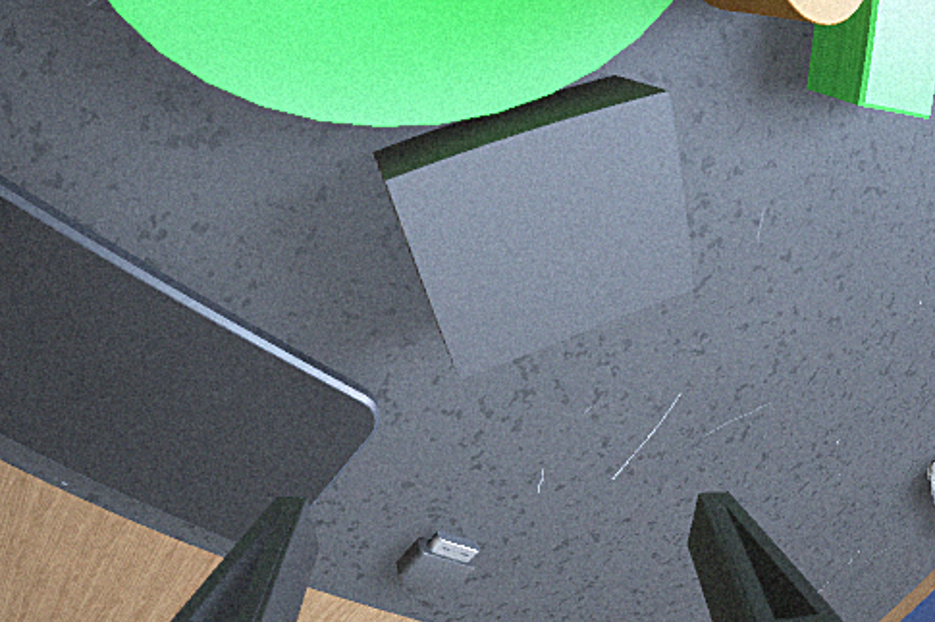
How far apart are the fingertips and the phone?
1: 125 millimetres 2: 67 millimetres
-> 1
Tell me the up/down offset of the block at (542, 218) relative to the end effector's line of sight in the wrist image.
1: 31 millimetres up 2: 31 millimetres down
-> 1
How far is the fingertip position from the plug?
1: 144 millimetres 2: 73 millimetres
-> 1
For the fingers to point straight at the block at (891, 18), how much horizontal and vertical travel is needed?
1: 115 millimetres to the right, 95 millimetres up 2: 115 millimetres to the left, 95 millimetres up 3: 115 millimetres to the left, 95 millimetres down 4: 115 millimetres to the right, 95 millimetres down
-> 1
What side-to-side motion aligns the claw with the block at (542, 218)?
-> 10 millimetres to the right
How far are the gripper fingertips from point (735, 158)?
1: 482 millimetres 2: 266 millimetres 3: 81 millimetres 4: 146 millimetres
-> 4
